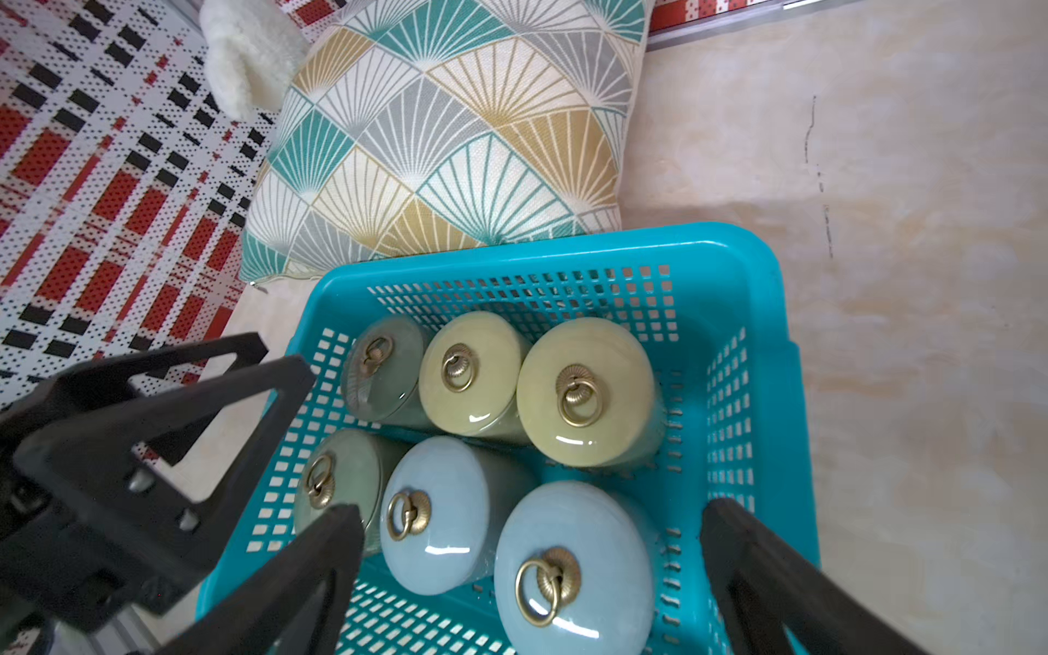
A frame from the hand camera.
Judging by the image, how wide do you think the olive canister at (591, 405) is? 8.1 centimetres
Tell me the distance from the camera to the olive canister at (591, 405). 19.5 centimetres
Report the depth value at the basket at (689, 283). 21.6 centimetres
what's the real distance the olive canister at (591, 405) to the basket at (689, 283) 9.0 centimetres
